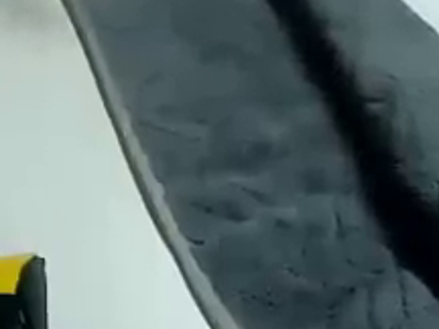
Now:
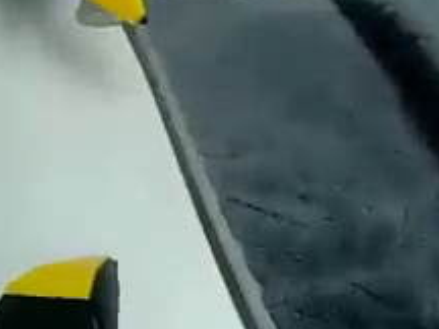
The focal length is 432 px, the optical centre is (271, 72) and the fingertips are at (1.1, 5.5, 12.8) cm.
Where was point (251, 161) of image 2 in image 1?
[170, 115]
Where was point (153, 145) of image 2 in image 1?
[85, 103]
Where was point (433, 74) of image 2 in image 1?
[314, 21]
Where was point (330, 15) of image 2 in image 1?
out of view
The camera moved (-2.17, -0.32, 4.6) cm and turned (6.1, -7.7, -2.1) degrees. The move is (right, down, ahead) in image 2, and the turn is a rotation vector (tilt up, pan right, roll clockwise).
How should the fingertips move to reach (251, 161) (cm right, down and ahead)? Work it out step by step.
Same point in image 1: (170, 115)
Lens distortion: too large to triangulate
Depth ≈ 17.2 cm
Right of the camera = (x − centre x) × depth ÷ focal length = (251 − 271) × 17.2 ÷ 432 = -0.8 cm
Down from the camera = (y − centre y) × depth ÷ focal length = (161 − 72) × 17.2 ÷ 432 = 3.5 cm
Offset = (right, down, depth) − fingertips = (-0.8, 3.5, 17.2) − (1.1, 5.5, 12.8) = (-1.9, -2.0, 4.4) cm
Is that point where the fingertips would close? no
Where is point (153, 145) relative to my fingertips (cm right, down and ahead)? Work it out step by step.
Same point in image 1: (85, 103)
Lens distortion: too large to triangulate
Depth ≈ 18.5 cm
Right of the camera ≈ -5.2 cm
Down from the camera ≈ 3.2 cm
Offset = (right, down, depth) − fingertips = (-5.2, 3.2, 18.5) − (1.1, 5.5, 12.8) = (-6.3, -2.3, 5.7) cm
Is that point where the fingertips would close? no
